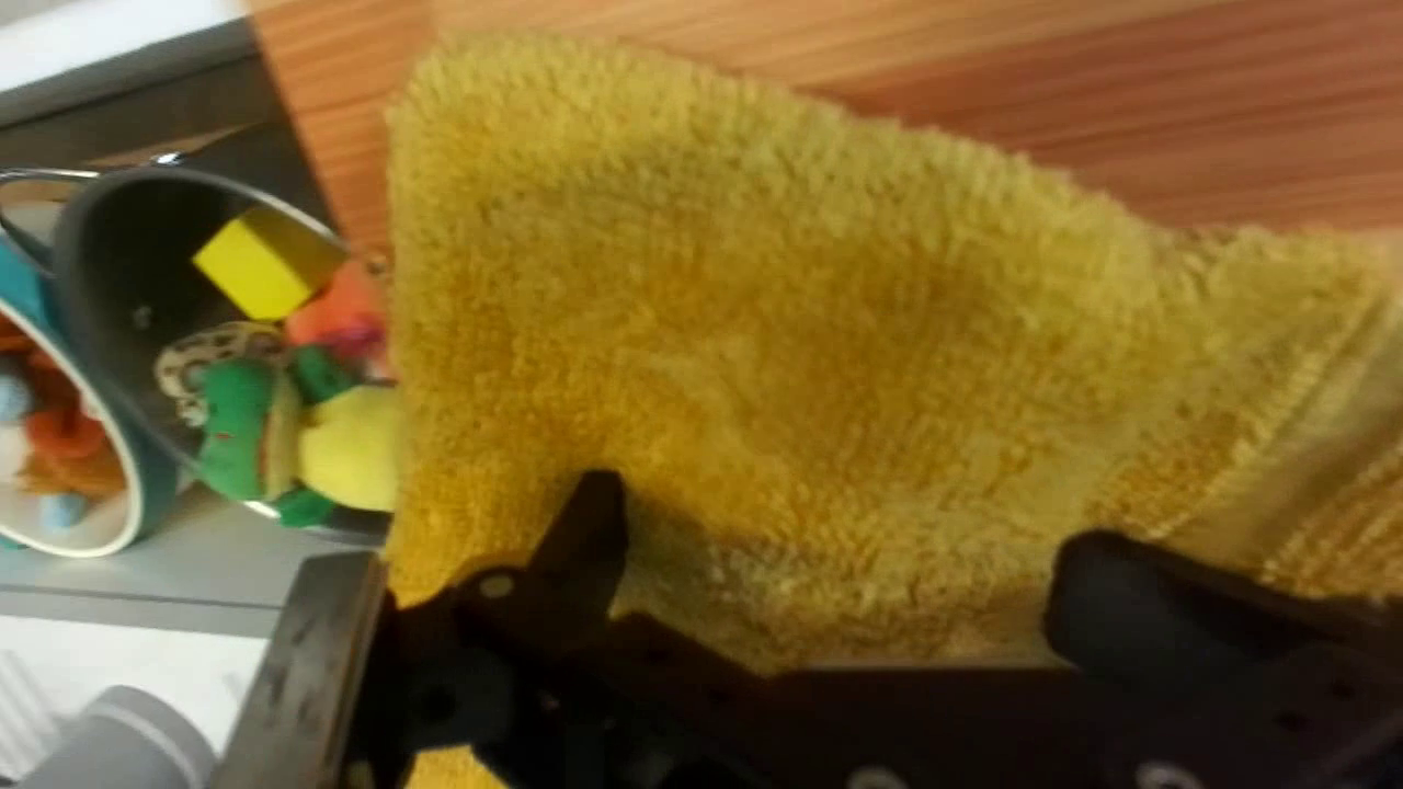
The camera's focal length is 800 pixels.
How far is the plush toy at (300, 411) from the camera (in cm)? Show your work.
Physical span: about 5.4 cm
Edge pixels: (295, 525), (304, 346)
Span in the image = sqrt((304 - 295)^2 + (525 - 346)^2) = 179 px
Distance from the camera = focal length * physical span / span in the image = 800 * 5.4 / 179 = 24.1 cm
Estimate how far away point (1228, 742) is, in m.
0.07
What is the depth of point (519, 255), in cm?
13.4
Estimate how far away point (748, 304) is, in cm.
12.7
